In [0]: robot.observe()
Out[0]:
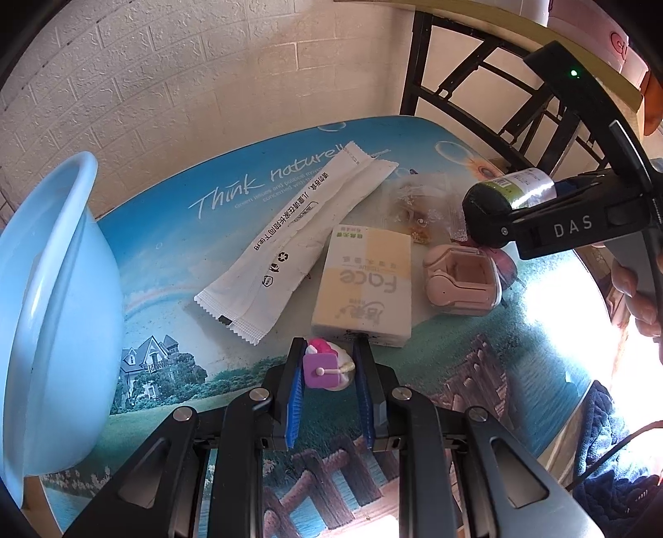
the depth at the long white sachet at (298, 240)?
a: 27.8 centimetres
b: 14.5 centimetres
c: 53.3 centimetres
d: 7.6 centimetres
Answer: b: 14.5 centimetres
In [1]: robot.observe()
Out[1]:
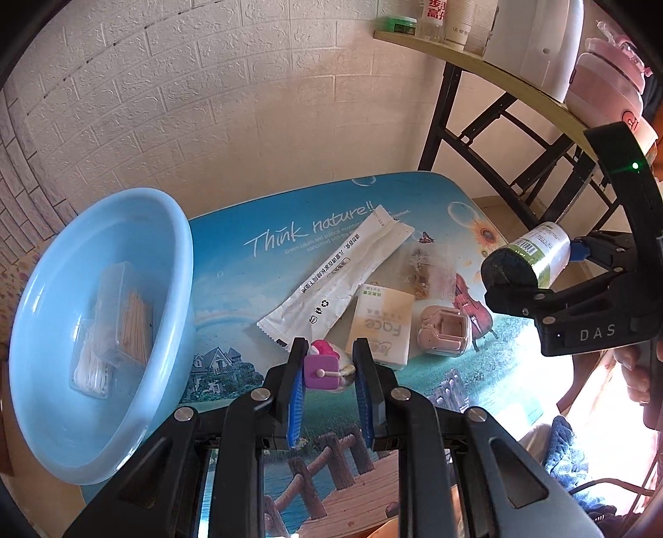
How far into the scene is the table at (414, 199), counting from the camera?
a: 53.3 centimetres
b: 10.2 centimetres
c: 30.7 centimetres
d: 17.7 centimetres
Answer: c: 30.7 centimetres
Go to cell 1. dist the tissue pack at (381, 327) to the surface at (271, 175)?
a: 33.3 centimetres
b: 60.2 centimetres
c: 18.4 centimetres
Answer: b: 60.2 centimetres
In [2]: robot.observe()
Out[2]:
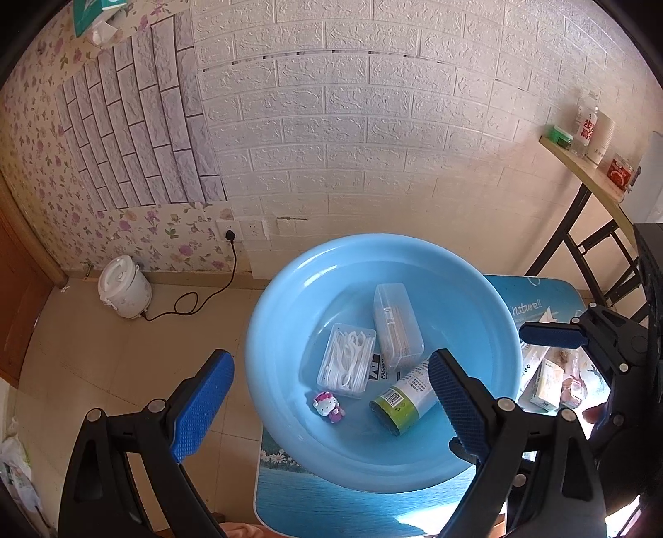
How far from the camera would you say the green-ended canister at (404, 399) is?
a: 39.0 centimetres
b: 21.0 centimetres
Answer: b: 21.0 centimetres
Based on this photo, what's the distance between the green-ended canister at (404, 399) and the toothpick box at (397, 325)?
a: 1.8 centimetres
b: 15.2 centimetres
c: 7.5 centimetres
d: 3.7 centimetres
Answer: c: 7.5 centimetres
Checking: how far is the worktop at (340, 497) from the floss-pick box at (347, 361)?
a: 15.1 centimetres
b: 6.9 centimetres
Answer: a: 15.1 centimetres
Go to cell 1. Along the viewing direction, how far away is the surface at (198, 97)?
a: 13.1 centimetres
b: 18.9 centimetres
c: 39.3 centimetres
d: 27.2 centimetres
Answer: c: 39.3 centimetres
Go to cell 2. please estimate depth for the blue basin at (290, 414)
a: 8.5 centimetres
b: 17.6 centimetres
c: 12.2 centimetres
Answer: b: 17.6 centimetres
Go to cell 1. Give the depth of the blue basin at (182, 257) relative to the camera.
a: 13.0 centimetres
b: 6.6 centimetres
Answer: a: 13.0 centimetres
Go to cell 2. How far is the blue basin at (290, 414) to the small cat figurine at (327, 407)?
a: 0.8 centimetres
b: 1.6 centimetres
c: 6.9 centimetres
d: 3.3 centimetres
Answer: c: 6.9 centimetres
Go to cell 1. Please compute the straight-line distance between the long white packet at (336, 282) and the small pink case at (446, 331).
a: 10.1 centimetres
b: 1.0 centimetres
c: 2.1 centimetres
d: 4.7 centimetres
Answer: a: 10.1 centimetres
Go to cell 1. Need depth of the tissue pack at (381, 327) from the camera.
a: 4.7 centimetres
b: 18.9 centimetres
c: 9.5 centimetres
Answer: b: 18.9 centimetres
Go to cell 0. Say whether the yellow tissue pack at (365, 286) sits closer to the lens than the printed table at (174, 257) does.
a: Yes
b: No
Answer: a: Yes
